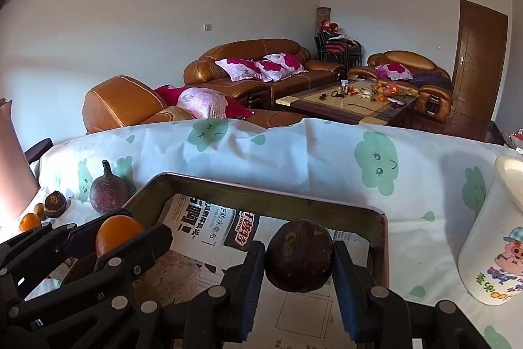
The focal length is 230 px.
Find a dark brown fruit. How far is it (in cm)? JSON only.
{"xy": [298, 264], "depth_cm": 10.2}
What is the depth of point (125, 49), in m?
1.49
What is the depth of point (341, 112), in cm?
138.7
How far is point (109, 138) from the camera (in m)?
0.23
